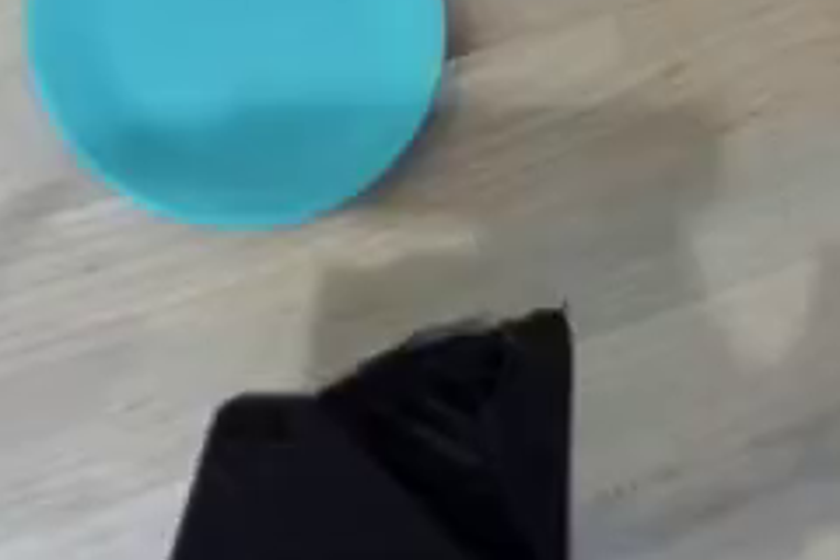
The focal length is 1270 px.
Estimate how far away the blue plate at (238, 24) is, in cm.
35.1
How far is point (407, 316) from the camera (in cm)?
37.5
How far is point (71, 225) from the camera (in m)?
0.361
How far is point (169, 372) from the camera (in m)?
0.366
